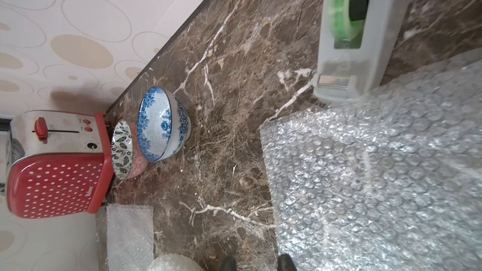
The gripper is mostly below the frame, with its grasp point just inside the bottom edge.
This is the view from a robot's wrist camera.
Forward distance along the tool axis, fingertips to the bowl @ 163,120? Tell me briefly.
Roughly 0.29 m ahead of the tips.
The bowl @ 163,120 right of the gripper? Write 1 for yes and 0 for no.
0
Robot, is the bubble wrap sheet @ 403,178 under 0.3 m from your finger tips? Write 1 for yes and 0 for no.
1
